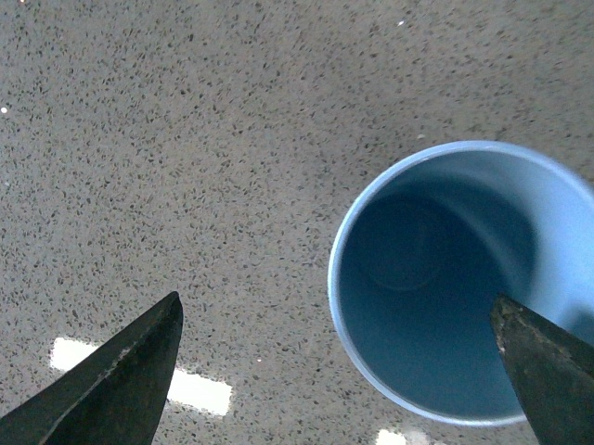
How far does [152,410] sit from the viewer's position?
0.275 feet

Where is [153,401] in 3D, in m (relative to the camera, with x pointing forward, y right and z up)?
(0.084, -0.033, -0.040)

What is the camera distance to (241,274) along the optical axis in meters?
0.214

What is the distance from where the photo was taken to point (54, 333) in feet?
0.732

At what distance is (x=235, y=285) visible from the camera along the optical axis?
0.214 m

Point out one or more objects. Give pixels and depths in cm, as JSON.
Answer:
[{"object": "cup", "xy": [445, 279], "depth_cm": 19.5}]

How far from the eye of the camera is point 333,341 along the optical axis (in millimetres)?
209

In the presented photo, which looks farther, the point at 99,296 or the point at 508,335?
the point at 99,296

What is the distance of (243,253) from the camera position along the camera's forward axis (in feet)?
0.701

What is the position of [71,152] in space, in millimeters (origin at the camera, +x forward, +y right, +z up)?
(222, -136, 46)

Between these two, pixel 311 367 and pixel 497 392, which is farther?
pixel 311 367

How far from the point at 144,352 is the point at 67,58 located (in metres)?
0.220

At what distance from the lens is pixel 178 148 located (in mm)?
216

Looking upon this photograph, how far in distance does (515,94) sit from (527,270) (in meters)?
0.117

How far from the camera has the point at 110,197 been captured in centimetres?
22.0

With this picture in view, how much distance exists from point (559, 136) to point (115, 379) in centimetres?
23.2

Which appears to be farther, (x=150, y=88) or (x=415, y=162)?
(x=150, y=88)

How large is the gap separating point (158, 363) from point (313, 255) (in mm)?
133
